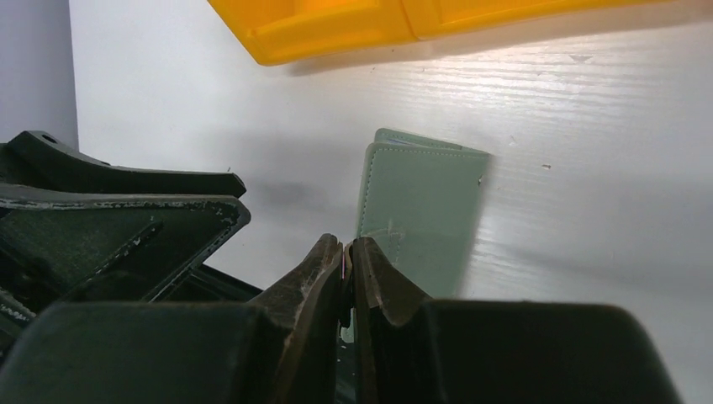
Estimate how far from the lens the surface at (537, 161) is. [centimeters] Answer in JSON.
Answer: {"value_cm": 20.0}
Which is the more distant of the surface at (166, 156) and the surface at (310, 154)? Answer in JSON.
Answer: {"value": "surface at (166, 156)"}
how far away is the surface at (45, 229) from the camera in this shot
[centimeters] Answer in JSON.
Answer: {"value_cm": 13.6}
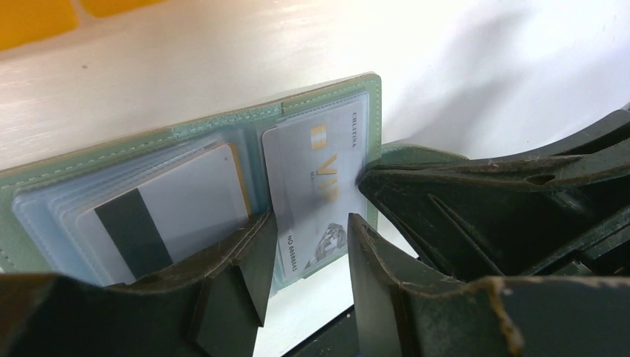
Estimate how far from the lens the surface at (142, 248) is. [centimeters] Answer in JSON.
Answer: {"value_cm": 12.4}
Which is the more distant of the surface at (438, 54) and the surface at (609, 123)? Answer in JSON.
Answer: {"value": "surface at (438, 54)"}
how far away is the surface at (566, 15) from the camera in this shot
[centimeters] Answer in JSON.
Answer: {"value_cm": 24.9}
